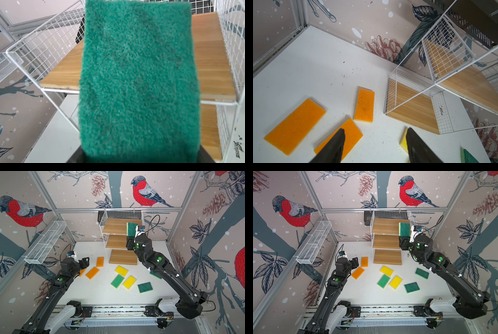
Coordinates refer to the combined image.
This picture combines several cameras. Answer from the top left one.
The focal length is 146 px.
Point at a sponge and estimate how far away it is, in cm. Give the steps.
Pixel: (138, 73)
Opposite edges: (79, 96), (199, 94)
Size in the image = √((199 - 79)² + (96 - 94)²) = 120 px
Physical size ≈ 6.7 cm
Depth = focal length · physical size / size in the image = 146 · 6.7 / 120 = 8.2 cm
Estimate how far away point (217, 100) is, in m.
0.156
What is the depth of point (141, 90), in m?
0.082
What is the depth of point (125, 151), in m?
0.076
